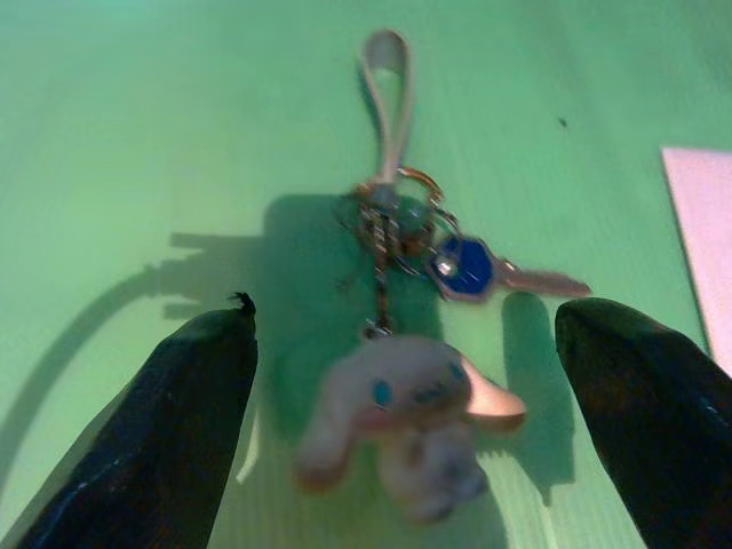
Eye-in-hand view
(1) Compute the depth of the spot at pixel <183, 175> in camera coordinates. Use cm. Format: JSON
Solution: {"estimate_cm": 13.0}
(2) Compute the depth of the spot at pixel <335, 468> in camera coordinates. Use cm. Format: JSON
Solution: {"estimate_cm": 9.3}
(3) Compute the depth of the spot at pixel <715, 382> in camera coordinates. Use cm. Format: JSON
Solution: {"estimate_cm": 6.4}
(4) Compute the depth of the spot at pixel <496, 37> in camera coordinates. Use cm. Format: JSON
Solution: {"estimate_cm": 16.1}
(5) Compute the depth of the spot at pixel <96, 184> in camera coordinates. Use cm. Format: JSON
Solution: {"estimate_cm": 12.7}
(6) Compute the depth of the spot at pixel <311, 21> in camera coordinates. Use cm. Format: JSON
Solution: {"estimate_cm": 15.3}
